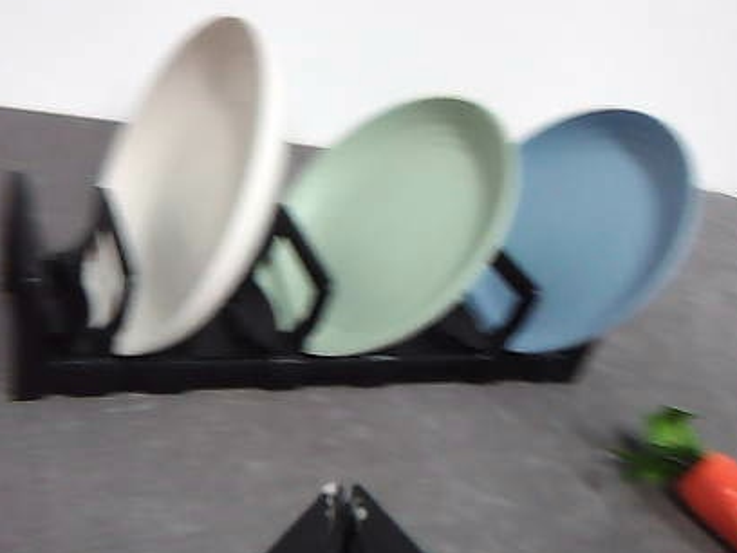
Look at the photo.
(1) Is the pointing axis of your fingers within 3 cm of the green plate at 403,223?
Solution: no
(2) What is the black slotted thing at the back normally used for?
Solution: Holding dishes upright
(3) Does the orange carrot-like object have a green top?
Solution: Yes, it does
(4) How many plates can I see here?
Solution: Three
